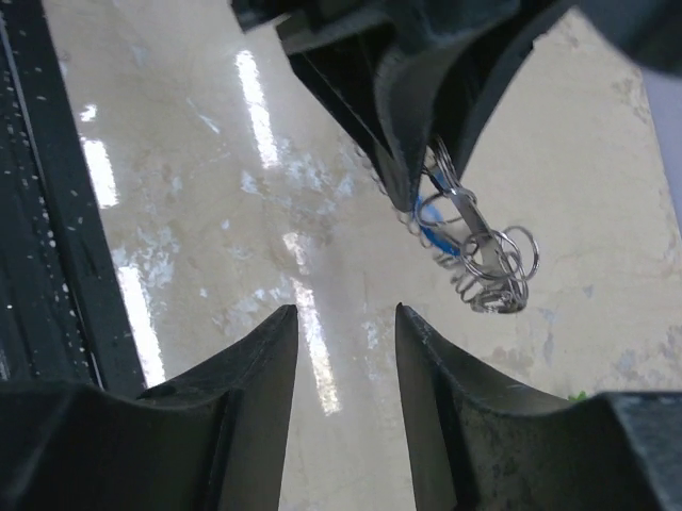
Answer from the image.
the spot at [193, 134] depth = 41.2 cm
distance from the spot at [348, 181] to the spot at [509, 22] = 35.3 cm
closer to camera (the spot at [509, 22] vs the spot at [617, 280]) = the spot at [509, 22]
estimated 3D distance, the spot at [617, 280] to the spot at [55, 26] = 68.9 cm
